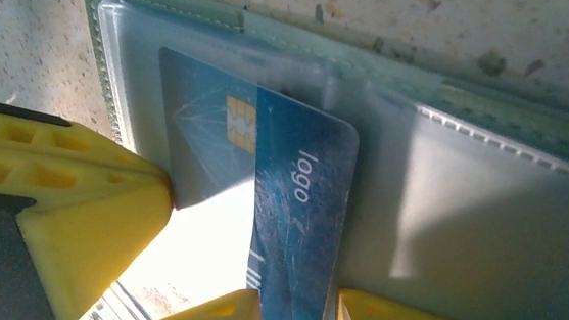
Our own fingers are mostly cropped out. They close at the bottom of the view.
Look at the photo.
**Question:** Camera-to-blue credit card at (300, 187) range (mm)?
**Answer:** 78 mm.

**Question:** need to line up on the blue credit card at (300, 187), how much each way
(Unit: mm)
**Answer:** Right: 0 mm, up: 33 mm.

